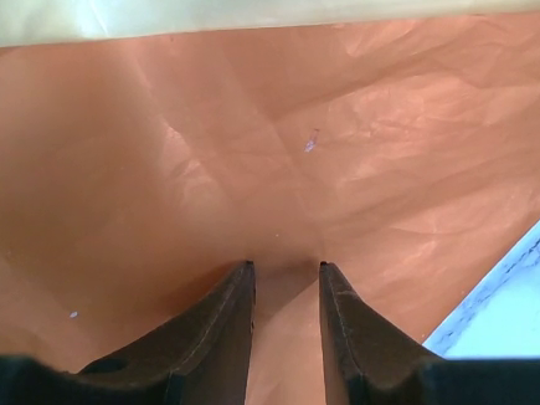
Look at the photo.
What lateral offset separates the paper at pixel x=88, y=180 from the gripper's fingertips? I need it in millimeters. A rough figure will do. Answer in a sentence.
Compared with the fingertips, the paper at pixel x=88, y=180 sits off to the side by 52 millimetres to the left.

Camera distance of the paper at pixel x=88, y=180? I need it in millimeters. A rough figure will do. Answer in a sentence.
The picture puts the paper at pixel x=88, y=180 at a depth of 129 millimetres.

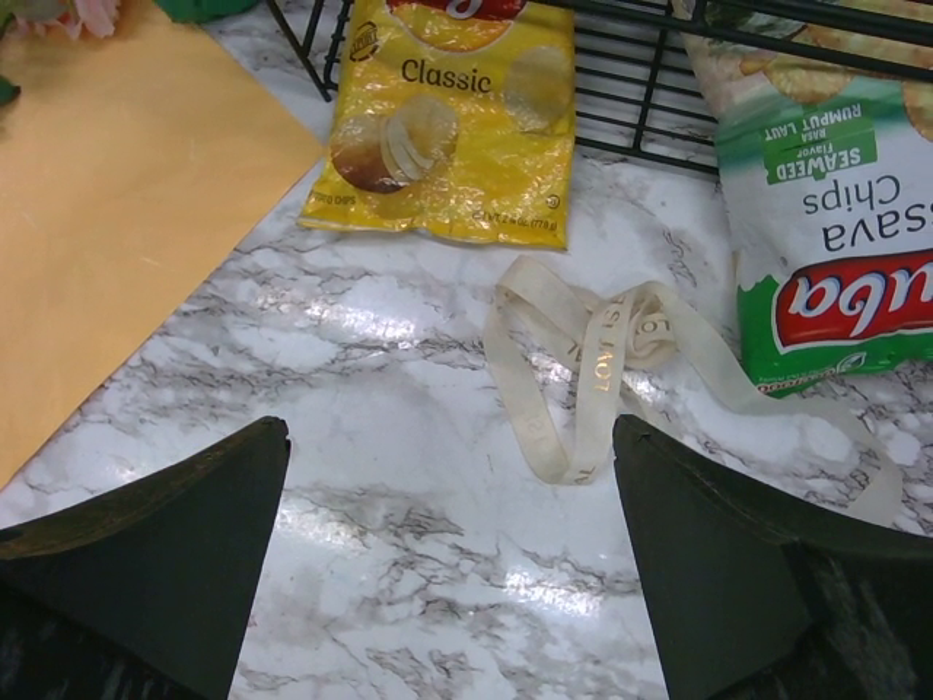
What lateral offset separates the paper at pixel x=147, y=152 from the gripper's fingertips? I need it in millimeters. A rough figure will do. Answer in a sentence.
Compared with the fingertips, the paper at pixel x=147, y=152 sits off to the side by 221 millimetres to the left.

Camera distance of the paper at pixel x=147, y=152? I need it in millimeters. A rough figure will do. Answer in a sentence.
The picture puts the paper at pixel x=147, y=152 at a depth of 403 millimetres.

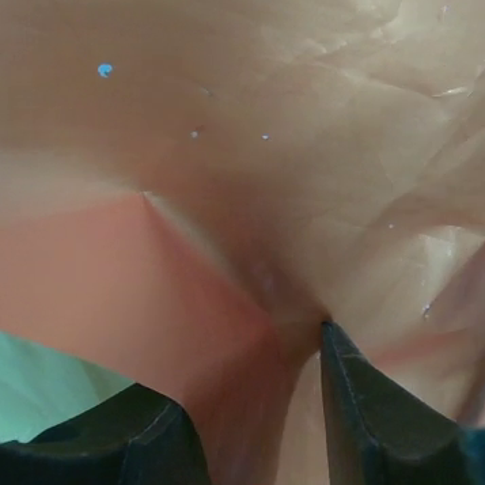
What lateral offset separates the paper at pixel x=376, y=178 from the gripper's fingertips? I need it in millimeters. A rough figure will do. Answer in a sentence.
Compared with the fingertips, the paper at pixel x=376, y=178 sits off to the side by 30 millimetres to the right.

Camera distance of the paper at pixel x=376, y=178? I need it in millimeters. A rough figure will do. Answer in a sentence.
The picture puts the paper at pixel x=376, y=178 at a depth of 159 millimetres.

